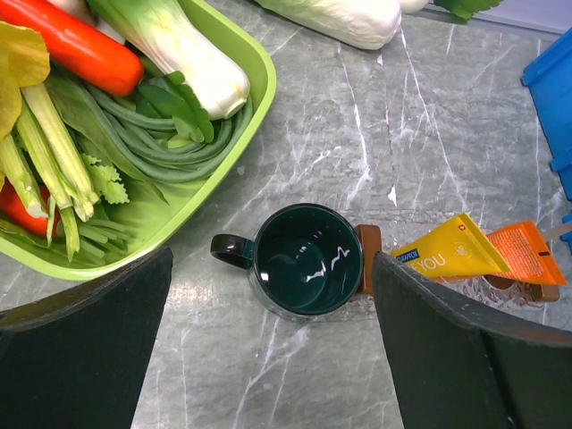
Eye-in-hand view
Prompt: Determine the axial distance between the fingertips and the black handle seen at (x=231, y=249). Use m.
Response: 0.075 m forward.

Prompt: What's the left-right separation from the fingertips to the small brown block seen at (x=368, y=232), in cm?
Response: Around 7.5 cm right.

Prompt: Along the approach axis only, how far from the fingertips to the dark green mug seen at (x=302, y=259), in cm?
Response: 10.8 cm along the approach axis.

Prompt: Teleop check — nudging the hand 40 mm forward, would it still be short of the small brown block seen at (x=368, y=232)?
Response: Yes

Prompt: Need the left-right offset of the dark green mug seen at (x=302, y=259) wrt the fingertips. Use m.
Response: 0.022 m right to line up with the dark green mug seen at (x=302, y=259).

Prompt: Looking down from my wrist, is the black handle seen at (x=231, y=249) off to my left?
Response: Yes

